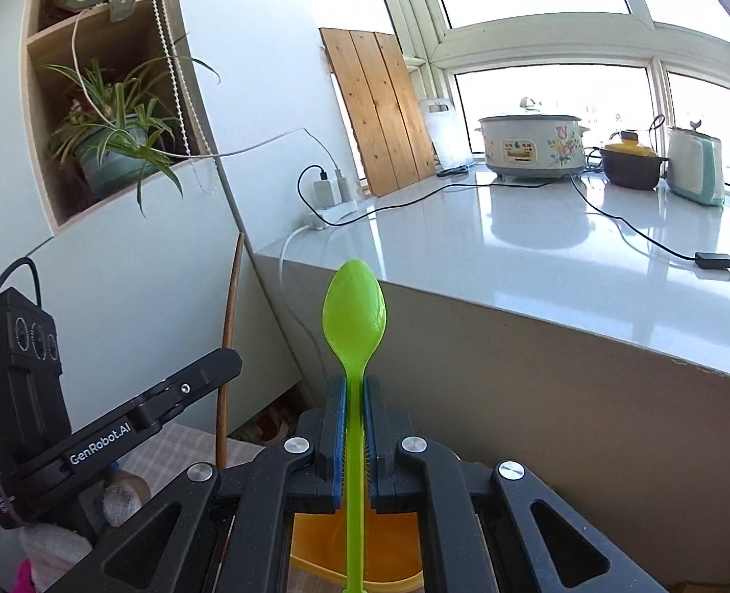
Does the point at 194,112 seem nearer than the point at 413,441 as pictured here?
No

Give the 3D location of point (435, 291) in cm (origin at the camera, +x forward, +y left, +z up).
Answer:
(28.5, -6.5, 0.5)

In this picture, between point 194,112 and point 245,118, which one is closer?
point 194,112

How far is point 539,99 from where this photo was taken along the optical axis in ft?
2.20

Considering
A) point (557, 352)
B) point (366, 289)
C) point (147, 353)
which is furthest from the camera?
point (147, 353)

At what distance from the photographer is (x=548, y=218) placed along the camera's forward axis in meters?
0.39

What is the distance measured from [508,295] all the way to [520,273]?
0.04 meters

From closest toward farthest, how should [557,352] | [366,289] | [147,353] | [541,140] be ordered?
[366,289], [557,352], [147,353], [541,140]

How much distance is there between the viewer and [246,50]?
1.374 ft

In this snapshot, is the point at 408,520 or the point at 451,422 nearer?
the point at 408,520

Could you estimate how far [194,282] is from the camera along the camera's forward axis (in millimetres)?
483

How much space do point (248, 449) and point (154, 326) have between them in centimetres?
26.0

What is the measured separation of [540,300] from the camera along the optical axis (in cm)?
23.5

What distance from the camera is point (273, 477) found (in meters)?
0.06

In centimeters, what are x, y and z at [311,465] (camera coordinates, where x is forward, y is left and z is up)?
(7.3, 1.4, -4.4)

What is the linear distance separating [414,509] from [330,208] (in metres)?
0.56

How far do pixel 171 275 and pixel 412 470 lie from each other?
511 mm

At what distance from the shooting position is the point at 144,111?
0.26 metres

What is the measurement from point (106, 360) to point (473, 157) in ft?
3.55

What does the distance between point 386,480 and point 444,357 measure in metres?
0.25

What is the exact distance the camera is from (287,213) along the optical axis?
22.51 inches

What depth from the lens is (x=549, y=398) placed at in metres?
0.23

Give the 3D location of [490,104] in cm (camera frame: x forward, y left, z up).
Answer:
(78.9, -39.5, 59.6)
